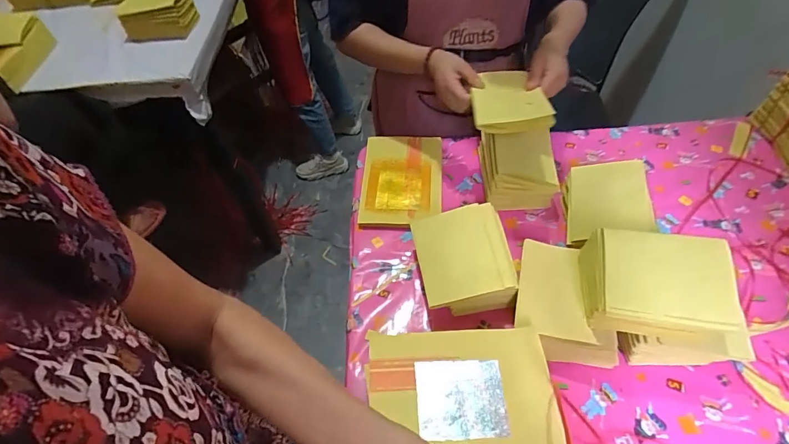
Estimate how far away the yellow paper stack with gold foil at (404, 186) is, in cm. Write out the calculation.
Opposite edges: (399, 136), (399, 225)
True span ≈ 18.2 cm
Span in the image = 225 - 136 = 89 px
Focal length ≈ 410 px
Depth = focal length * true span / span in the image = 410 * 18.2 / 89 = 83.8 cm
